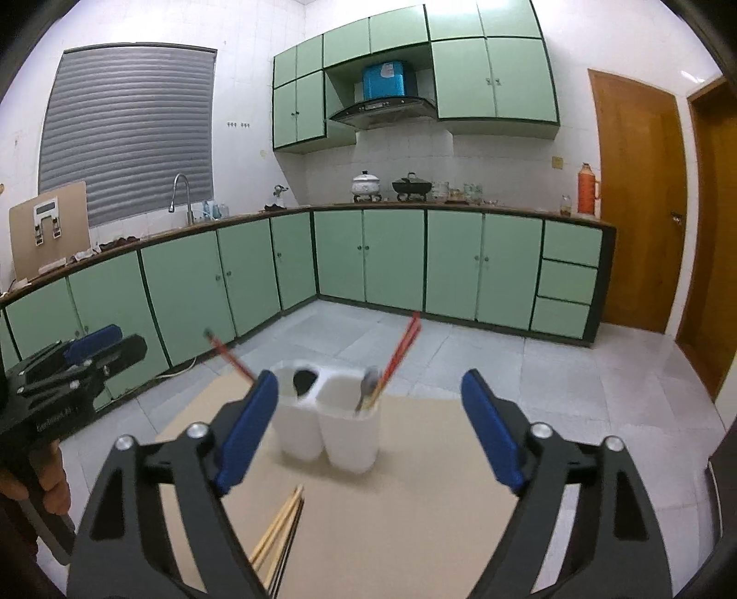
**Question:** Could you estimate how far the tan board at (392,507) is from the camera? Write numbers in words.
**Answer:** twenty-eight centimetres

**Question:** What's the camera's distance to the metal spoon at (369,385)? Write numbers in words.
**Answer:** thirty-four centimetres

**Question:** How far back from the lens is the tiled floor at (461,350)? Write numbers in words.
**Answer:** one hundred fifty-six centimetres

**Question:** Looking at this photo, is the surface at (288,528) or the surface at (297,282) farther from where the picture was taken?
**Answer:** the surface at (297,282)

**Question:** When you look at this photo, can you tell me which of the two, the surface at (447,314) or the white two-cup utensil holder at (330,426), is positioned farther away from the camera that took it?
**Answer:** the surface at (447,314)

